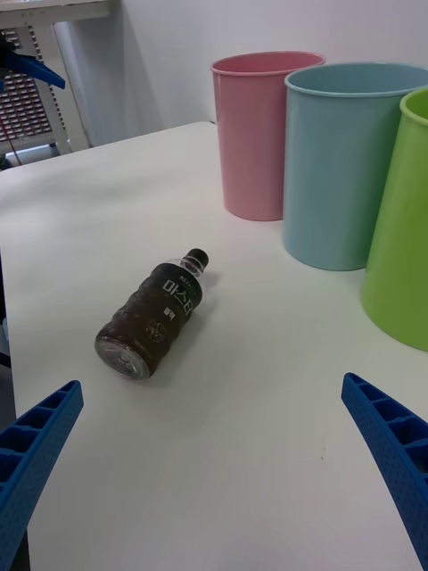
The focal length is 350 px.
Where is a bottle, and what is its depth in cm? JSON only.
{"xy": [135, 340], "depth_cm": 33.4}
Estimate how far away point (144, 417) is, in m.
0.341
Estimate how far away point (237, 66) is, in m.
0.560
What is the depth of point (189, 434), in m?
0.324
